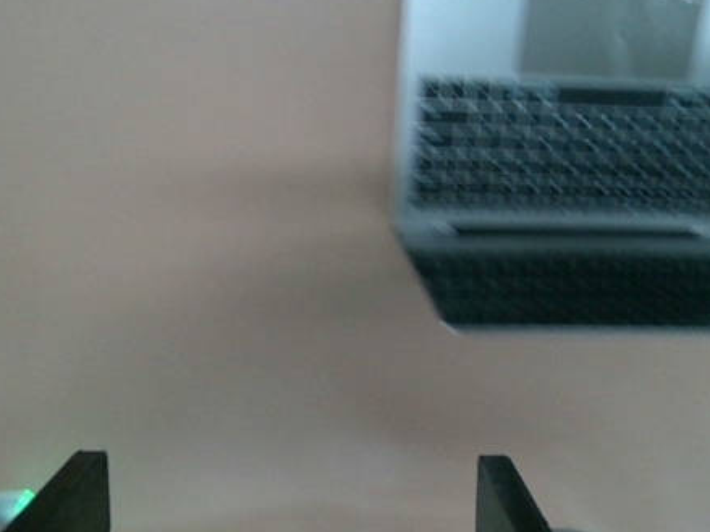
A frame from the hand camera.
[INFO] remaining stroke from the fingertips to the laptop: 328 mm.
[INFO] alignment offset from the tool axis to the laptop: 218 mm right / 107 mm up.
